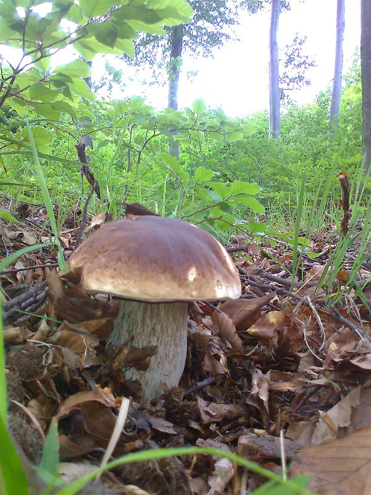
Please tell me the depth of the fallen twig at column 84, row 216 as seen from the camera. Answer in m. Just the number. Answer: 0.374
how far behind pixel column 174, row 275, depth-wise, is pixel column 135, row 9? Answer in m. Just the number. Answer: 0.051
Camera distance of the mushroom stem at column 154, row 333? Answer in m. Just the number. Answer: 0.304
how far away is the fallen twig at column 84, row 216 from the green grass blade at column 46, row 195
Answer in m. Just the number. Answer: 0.096
Is the distance from the camera to pixel column 175, row 118 smaller than the distance from the camera to pixel column 95, row 319? Yes or no? Answer: No
Camera-to-green grass blade at column 46, row 195 range? Answer in m. Just the number. Answer: 0.278
What's the straight distance from the mushroom stem at column 154, row 333 over to pixel column 175, row 118? Answer in m. Just the number. Answer: 0.312
